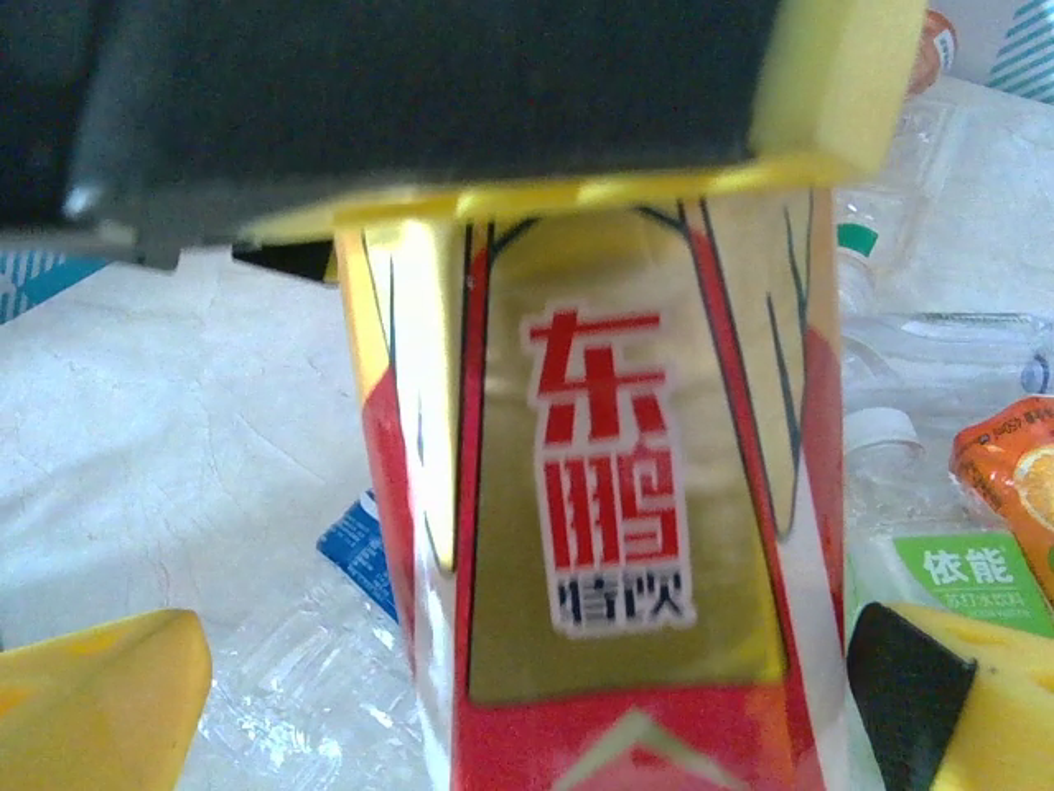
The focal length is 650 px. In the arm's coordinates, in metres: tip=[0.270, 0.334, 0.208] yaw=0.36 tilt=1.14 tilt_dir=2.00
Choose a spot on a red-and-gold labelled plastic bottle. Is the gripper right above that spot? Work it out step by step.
Red-and-gold labelled plastic bottle: pixel (610, 493)
Where the gripper would land: (529, 641)
Error right in the picture ≈ 0.013 m
Error up in the picture ≈ 0.005 m
Picture right, in the arm's axes = (cos(yaw), sin(yaw)) = (cos(0.36), sin(0.36)) = (0.936, 0.352)
Picture up, in the arm's axes = (-sin(yaw), cos(yaw)) = (-0.352, 0.936)
Move = error right × picture right + error up × picture up = 0.013 × (0.936, 0.352) + 0.005 × (-0.352, 0.936) = (0.010, 0.009) m
Target = tip + move = (0.270, 0.334) + (0.010, 0.009) = (0.280, 0.343) m
Distance to move = √(0.010² + 0.009²) = 0.013 m
Lined up (within 0.02 m)? 0.013 < 0.02, so yes
